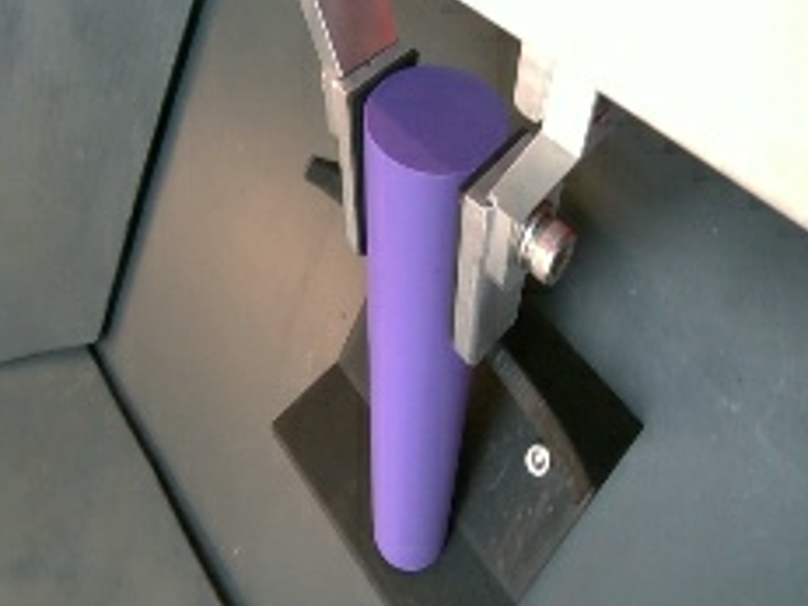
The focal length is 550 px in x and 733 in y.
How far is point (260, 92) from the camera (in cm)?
29.2
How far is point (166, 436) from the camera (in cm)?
36.5
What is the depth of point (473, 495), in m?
0.237
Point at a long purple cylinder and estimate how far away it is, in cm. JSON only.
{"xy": [428, 131], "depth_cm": 11.8}
